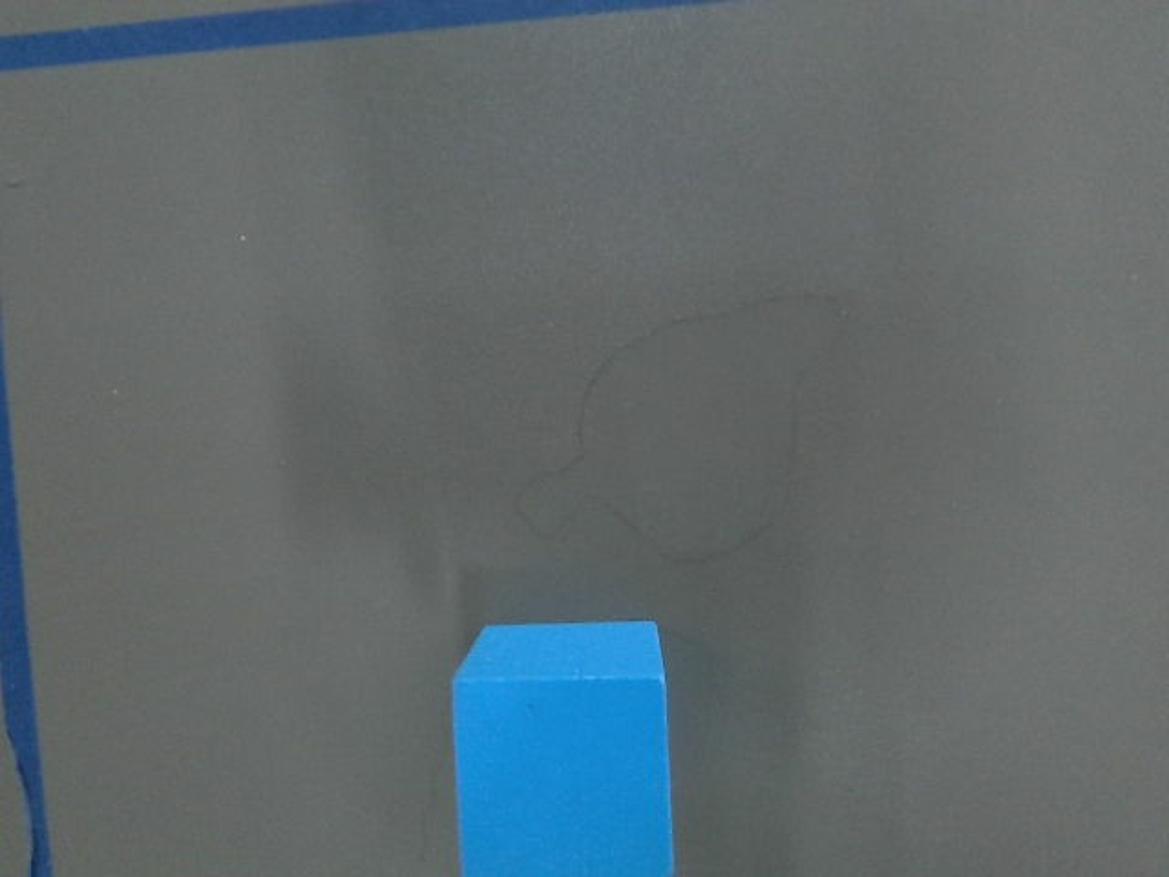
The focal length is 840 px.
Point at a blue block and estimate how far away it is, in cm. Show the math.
Position in the image: (561, 750)
Endpoints: (456, 754), (666, 748)
Size in the image = √((666 − 456)² + (754 − 748)²) = 210 px
Actual size ≈ 4.6 cm
Depth = focal length × actual size ÷ size in the image = 840 × 4.6 ÷ 210 = 18.4 cm
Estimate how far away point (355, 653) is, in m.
0.240
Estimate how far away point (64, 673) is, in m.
0.242
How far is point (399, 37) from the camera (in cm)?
23.2
